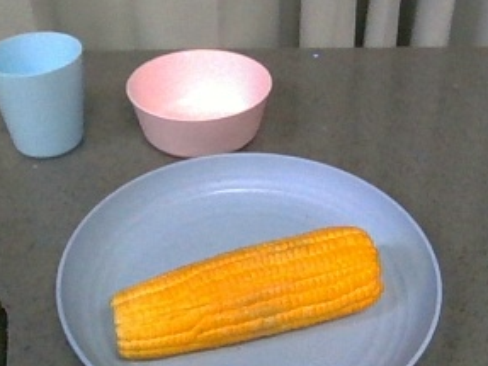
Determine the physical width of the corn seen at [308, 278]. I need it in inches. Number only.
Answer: 1.9
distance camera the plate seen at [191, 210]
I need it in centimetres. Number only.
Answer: 47.7
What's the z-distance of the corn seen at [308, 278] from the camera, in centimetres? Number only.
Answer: 37.1
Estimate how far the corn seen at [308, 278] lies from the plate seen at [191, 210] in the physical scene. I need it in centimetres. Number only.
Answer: 13.1
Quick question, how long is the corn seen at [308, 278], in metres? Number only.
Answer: 0.149
